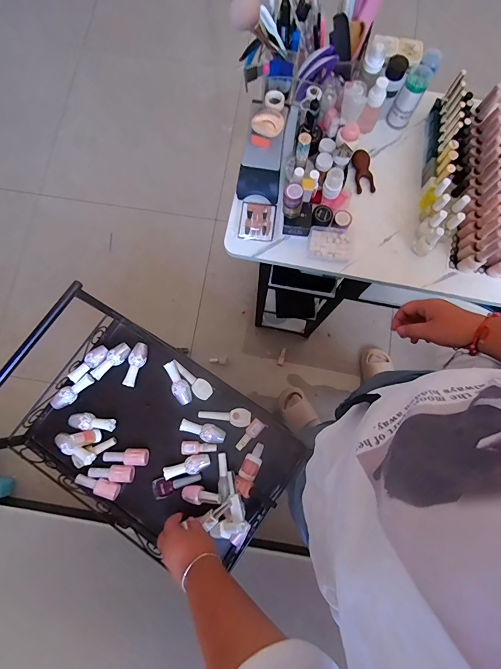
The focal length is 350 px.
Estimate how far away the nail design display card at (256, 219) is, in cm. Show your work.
Edge pixels: (259, 202), (253, 240)
Actual size ≈ 7.6 cm
Size in the image = sqrt((259 - 253)^2 + (240 - 202)^2) = 38 px
Depth = focal length * actual size / size in the image = 350 * 7.6 / 38 = 70.0 cm
